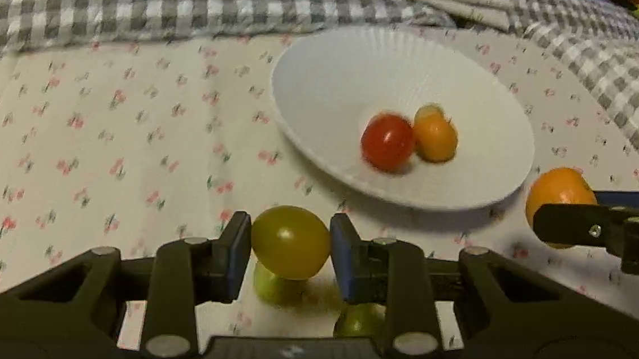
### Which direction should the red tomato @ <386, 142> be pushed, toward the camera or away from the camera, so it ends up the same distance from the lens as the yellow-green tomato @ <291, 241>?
Toward the camera

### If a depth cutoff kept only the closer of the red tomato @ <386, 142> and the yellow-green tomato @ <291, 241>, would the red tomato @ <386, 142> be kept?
No

